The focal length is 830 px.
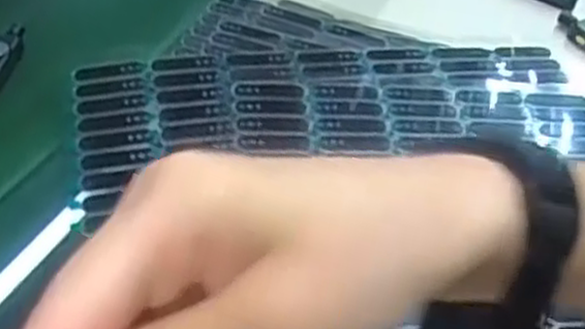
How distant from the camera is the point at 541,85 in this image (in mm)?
485

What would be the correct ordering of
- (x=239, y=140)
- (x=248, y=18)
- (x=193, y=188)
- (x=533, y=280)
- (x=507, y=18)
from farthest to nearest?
1. (x=507, y=18)
2. (x=248, y=18)
3. (x=239, y=140)
4. (x=533, y=280)
5. (x=193, y=188)

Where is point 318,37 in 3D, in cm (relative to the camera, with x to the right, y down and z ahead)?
(1.6, -7.6, 50.2)

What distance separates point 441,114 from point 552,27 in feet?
0.506

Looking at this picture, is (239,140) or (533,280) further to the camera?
(239,140)

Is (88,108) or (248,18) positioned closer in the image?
(88,108)

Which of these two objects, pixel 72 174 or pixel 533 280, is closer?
pixel 533 280

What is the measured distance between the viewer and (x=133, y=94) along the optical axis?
44.5cm

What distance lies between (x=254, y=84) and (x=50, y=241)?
14.4 centimetres

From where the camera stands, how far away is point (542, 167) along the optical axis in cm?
44.3

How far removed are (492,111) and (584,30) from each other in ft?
0.380

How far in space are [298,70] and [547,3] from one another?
0.678 feet

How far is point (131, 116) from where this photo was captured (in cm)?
43.4

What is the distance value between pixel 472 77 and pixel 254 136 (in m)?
0.139

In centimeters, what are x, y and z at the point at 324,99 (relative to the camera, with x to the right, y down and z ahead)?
(1.7, -3.5, 45.3)

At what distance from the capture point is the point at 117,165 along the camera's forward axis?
0.412 meters

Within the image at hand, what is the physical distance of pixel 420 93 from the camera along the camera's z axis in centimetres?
46.8

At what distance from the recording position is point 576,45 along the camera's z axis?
20.72 inches

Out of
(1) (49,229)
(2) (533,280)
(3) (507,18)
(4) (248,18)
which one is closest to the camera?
(2) (533,280)

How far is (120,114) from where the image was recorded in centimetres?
43.5

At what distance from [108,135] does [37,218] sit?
0.194ft

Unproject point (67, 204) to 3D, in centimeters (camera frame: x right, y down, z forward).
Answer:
(-10.7, 1.9, 39.5)

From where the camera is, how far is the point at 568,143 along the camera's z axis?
0.455 m
